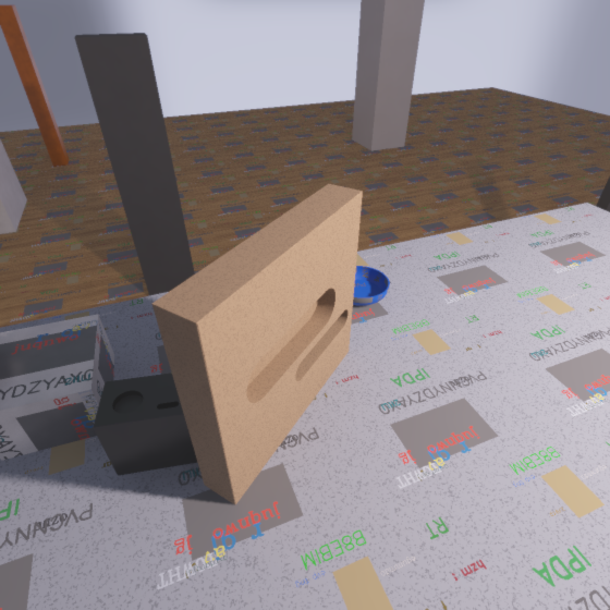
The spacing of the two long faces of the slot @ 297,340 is 4 centimeters.
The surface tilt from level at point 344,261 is 90°.
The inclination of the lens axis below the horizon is 37°.
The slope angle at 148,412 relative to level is 1°.
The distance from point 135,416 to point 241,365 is 10 centimeters.
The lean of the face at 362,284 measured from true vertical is 88°.
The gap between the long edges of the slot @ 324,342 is 2 centimeters.
